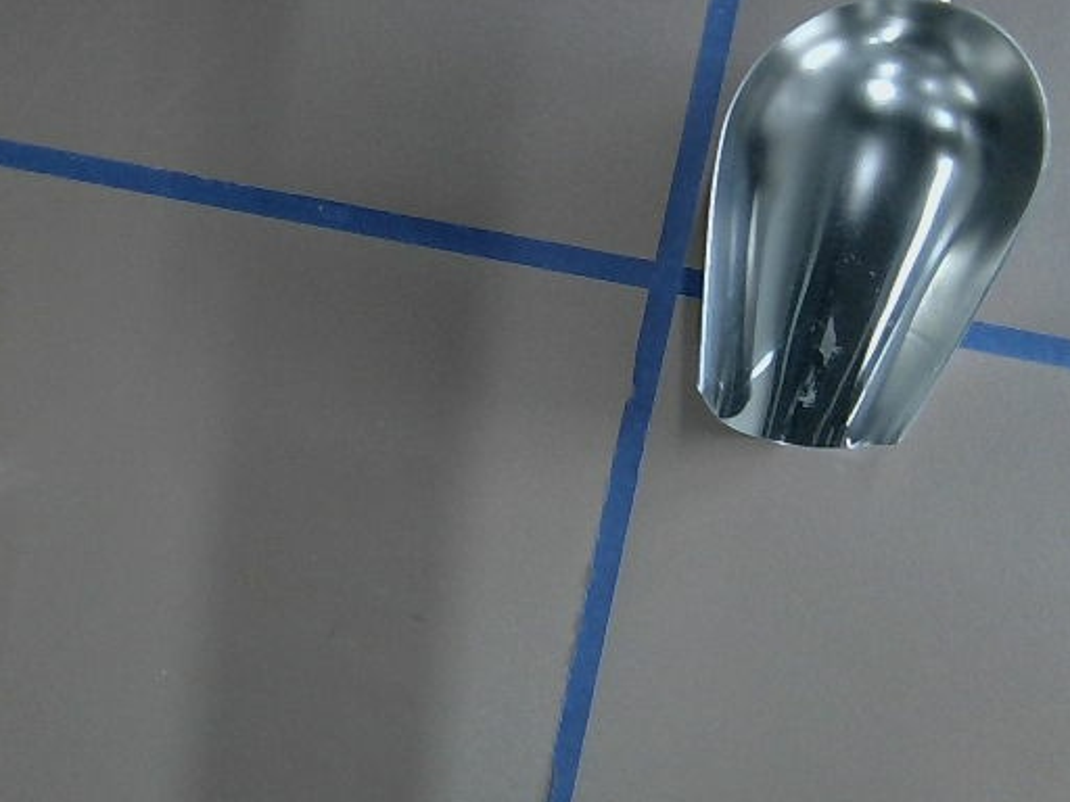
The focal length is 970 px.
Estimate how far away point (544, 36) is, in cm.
34.3
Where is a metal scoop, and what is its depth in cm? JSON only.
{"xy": [882, 151], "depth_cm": 29.5}
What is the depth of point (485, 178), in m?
0.35
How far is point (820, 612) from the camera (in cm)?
34.3
